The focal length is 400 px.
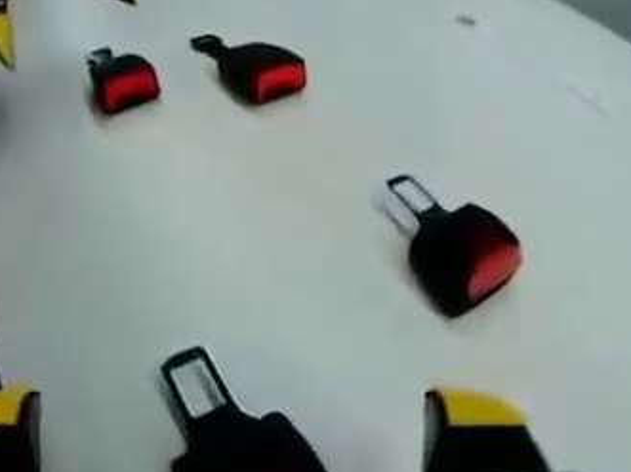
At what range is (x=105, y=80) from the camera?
0.851 feet

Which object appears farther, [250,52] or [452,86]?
[452,86]

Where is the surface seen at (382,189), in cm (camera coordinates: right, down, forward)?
(4.2, -2.8, 24.8)

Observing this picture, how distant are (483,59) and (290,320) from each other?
1.276 feet

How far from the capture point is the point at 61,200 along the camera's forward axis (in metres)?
0.217

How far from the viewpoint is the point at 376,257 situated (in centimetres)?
21.3

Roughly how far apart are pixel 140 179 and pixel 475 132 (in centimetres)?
25.8

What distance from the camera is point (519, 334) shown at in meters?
0.191

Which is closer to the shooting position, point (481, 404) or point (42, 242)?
point (481, 404)

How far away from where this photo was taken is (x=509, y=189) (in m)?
0.263

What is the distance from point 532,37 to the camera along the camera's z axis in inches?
19.94

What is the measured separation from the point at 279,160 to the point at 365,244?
0.082 metres

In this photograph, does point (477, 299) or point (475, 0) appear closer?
point (477, 299)

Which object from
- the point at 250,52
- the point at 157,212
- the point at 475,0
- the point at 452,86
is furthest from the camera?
the point at 475,0

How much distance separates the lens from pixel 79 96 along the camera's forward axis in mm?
300

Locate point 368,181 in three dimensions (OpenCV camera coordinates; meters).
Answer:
(0.034, -0.034, 0.252)

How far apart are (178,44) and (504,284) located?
1.230 feet

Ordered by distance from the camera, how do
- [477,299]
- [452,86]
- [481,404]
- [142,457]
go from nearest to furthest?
[481,404], [142,457], [477,299], [452,86]

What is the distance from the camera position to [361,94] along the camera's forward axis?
323 mm

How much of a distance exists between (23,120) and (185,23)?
0.770 ft

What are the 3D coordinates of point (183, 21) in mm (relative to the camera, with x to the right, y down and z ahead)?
(-148, -263, 421)

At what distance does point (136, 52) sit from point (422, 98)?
0.290 meters

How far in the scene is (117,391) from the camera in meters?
0.150
